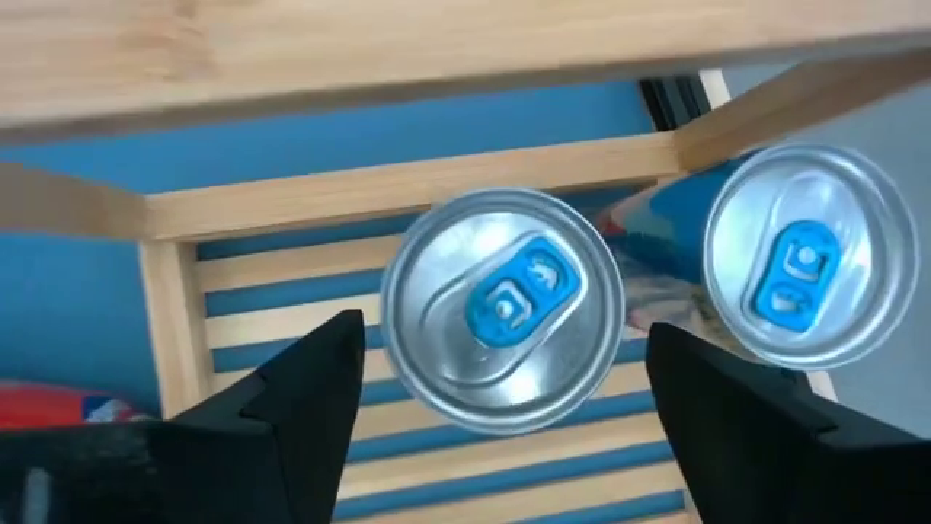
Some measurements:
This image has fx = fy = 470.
Could you estimate how far the silver can near (502, 291) is from the fingertips of the gripper?
Looks like 1.6 centimeters.
